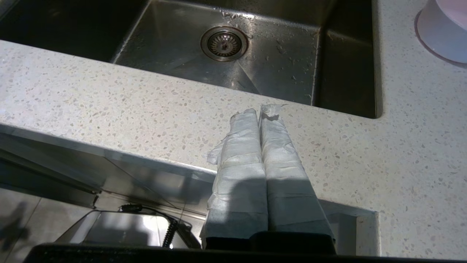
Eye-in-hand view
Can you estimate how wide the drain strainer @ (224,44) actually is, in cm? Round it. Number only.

12

